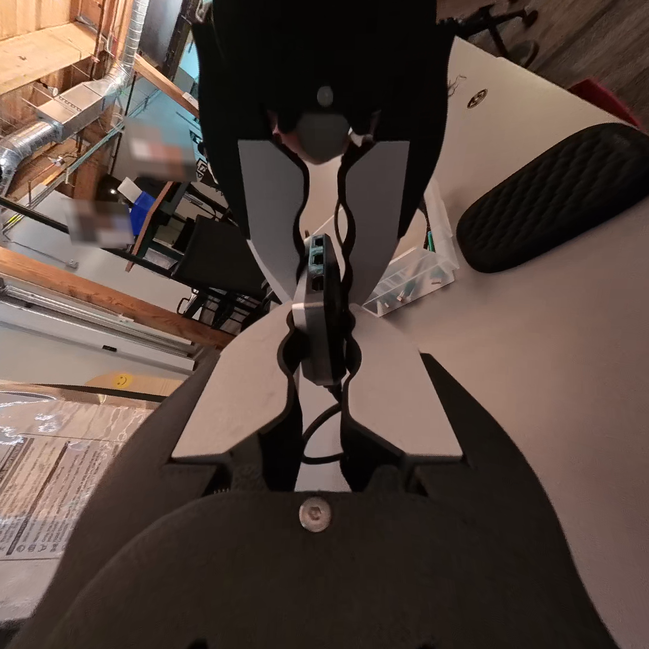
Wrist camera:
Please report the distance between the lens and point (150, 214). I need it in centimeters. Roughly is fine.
Around 204 cm
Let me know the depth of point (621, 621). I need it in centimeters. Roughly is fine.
Around 18 cm
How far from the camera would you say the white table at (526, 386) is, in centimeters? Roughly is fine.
Around 27 cm
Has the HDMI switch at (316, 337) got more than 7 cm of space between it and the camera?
Yes
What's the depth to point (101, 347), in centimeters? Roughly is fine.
Around 348 cm
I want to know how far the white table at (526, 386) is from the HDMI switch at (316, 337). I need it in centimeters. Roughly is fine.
Around 27 cm
